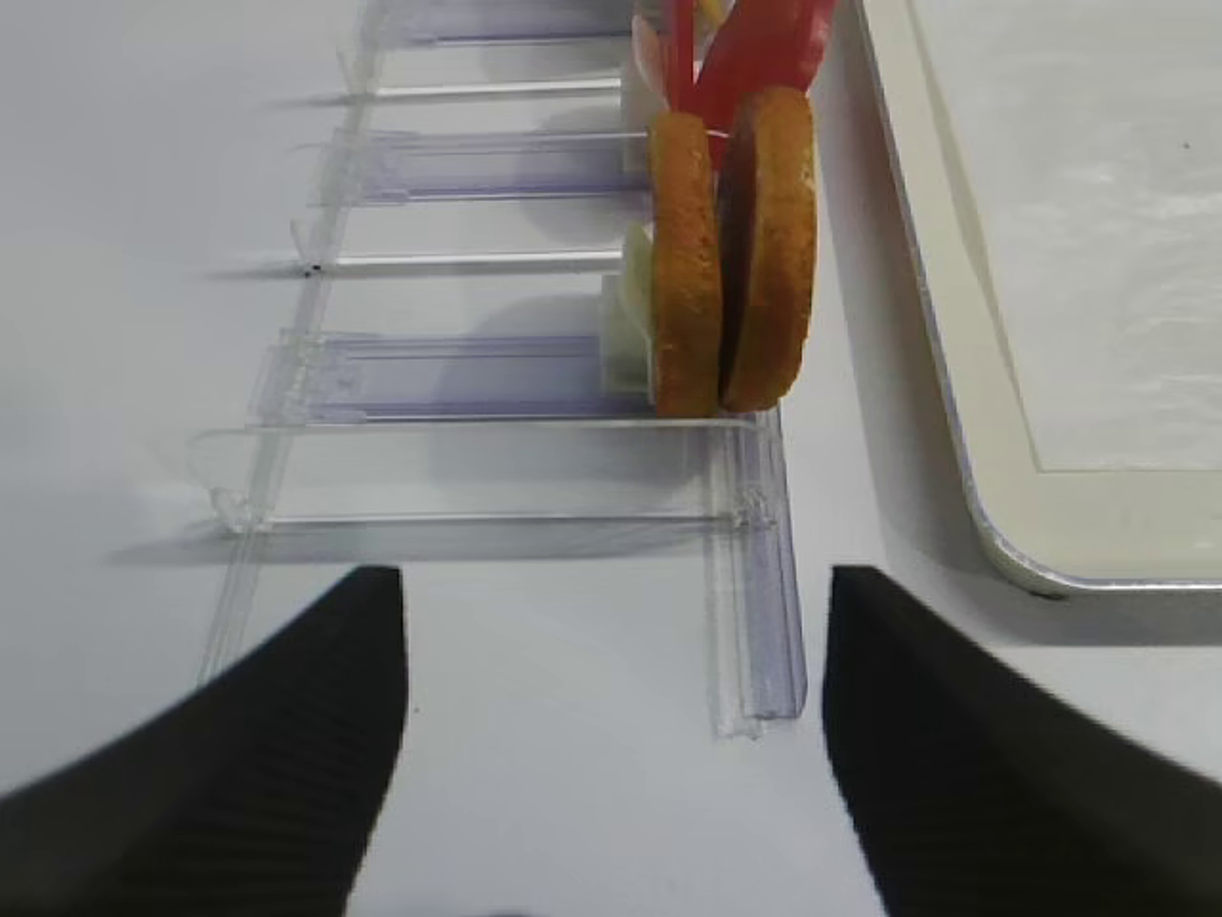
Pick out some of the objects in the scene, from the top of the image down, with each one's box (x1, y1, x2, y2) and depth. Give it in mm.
1. white tray: [861, 0, 1222, 594], 298 mm
2. red plastic object: [684, 0, 836, 132], 361 mm
3. red plastic object: [664, 0, 695, 111], 348 mm

